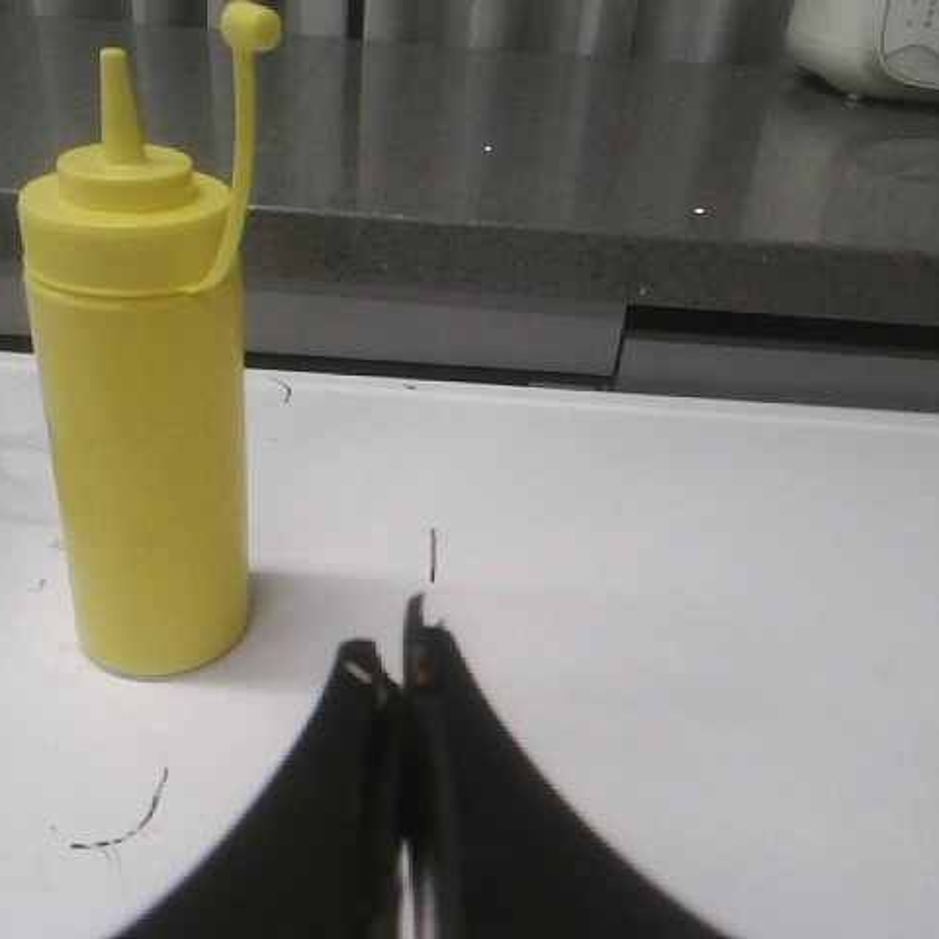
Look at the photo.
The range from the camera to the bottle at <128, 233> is 0.255 metres.
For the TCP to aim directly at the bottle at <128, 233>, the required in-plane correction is 0.071 metres left and 0.034 metres up.
